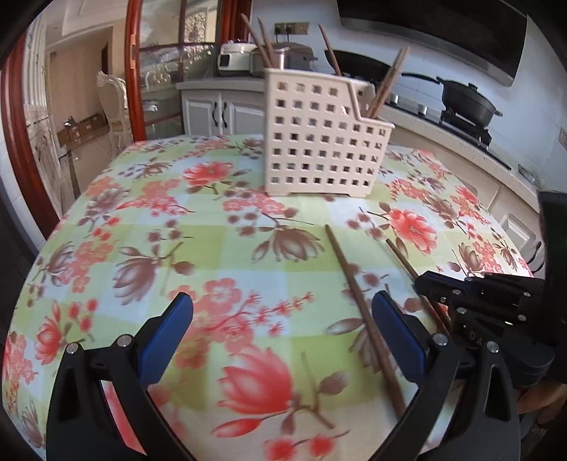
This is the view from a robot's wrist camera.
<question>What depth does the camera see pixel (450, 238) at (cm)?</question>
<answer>23.8</answer>
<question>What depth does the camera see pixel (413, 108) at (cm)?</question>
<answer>54.7</answer>
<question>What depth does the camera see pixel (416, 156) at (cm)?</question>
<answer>46.6</answer>
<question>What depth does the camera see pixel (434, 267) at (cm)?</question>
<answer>20.0</answer>
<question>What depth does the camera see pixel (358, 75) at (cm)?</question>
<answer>64.8</answer>
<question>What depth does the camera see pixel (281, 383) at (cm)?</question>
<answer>11.8</answer>
